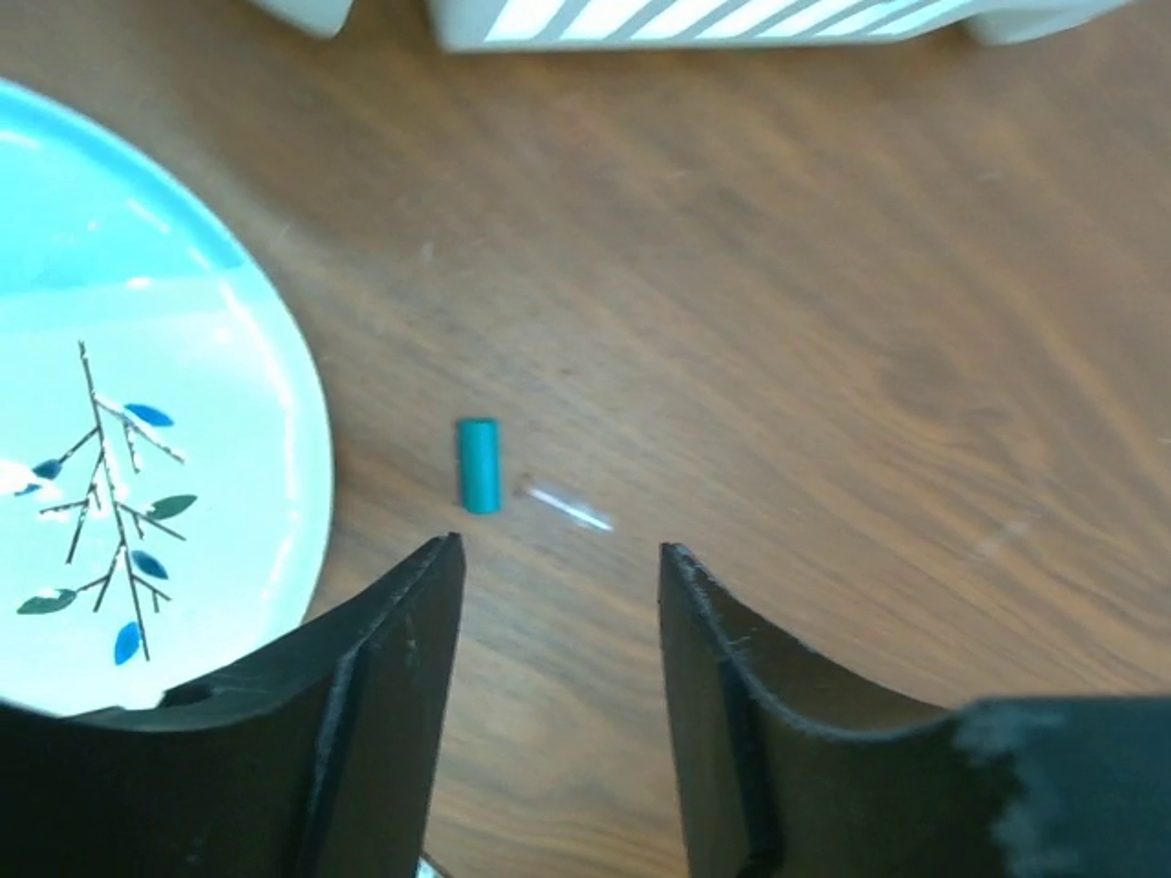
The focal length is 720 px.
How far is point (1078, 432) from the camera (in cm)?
33.7
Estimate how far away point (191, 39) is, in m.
0.199
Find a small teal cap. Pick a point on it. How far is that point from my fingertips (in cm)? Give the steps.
Where the fingertips would meet: at (557, 563), depth ~ 14.8 cm
Small teal cap: at (482, 489), depth ~ 23.3 cm
Forward = object depth - fingertip depth = 23.3 - 14.8 = 8.5 cm
Right of the fingertips ~ -2.9 cm
Down from the fingertips ~ -1.0 cm
Distance = sqrt(forward**2 + right**2 + down**2) = sqrt(8.5**2 + (-2.9)**2 + (-1.0)**2) = 9.0 cm
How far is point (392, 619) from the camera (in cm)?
10.1
